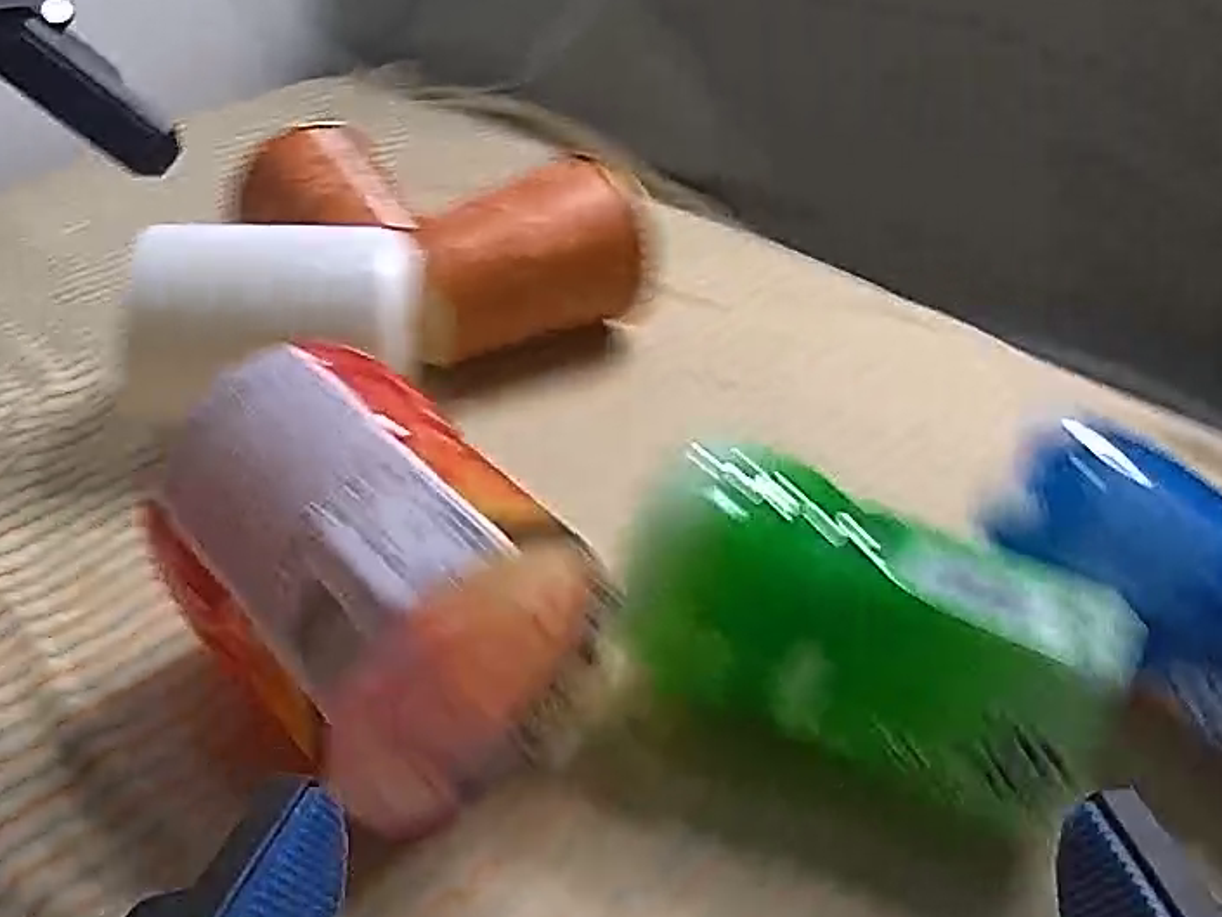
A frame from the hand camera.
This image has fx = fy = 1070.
> If a marble started at the white cup and rolled straight toward the right edge of the photo, would it cross the photo's centre line?
Yes
> With the camera looking straight north, which compass direction, east or west, leads from the white cup toward the green bottle @ [969, 673]?
East
> If the photo were read like a map with north at the top, which of the white cup or the green bottle @ [969, 673] would be further south?
The green bottle
